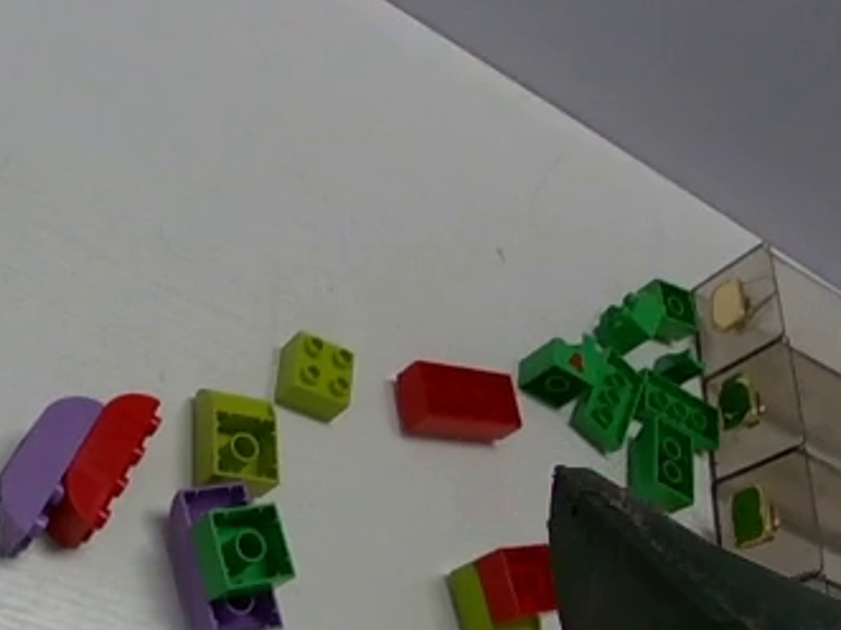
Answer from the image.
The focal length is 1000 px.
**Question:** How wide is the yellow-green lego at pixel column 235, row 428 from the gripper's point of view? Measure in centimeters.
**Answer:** 3.8

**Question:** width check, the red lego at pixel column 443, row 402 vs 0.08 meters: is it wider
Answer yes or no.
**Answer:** no

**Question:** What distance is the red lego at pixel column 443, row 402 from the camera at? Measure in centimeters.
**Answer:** 50.8

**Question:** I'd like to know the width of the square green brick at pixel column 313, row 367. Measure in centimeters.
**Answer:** 3.7

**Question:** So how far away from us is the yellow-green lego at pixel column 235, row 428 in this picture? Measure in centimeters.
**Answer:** 44.5

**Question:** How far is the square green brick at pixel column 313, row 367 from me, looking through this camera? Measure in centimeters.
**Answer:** 47.6

